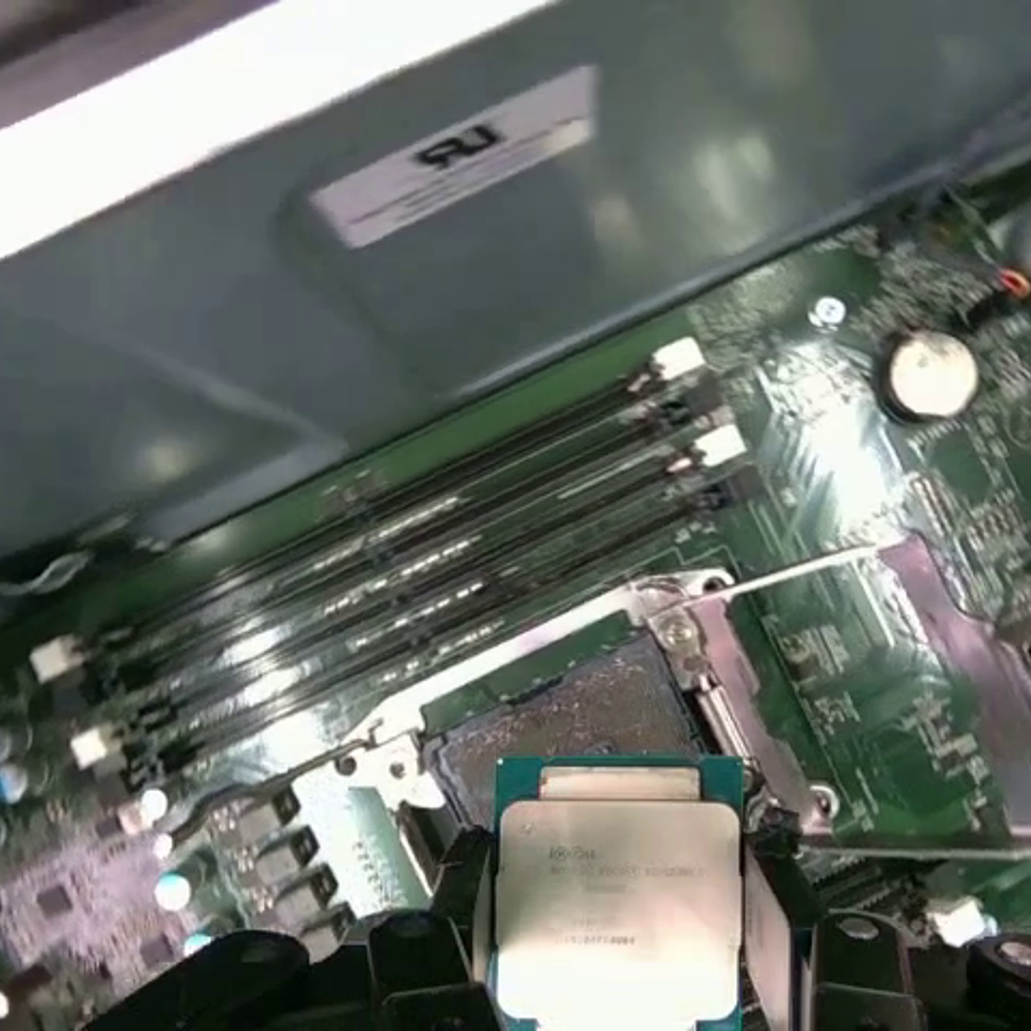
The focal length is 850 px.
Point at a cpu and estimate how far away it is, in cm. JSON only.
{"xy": [615, 879], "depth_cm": 15.1}
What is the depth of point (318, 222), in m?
0.087
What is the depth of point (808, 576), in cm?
19.9
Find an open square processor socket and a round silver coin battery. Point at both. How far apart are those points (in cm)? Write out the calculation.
Open square processor socket: pixel (572, 720), depth: about 19.4 cm
Round silver coin battery: pixel (931, 370), depth: about 19.4 cm
Difference in the image plane: about 11.5 cm
Depth difference = 19.4 - 19.4 = 0.0 cm
Distance = sqrt(difference in the image plane^2 + depth difference^2) = sqrt(11.5^2 + 0.0^2) = 11.5 cm
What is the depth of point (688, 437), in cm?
18.9
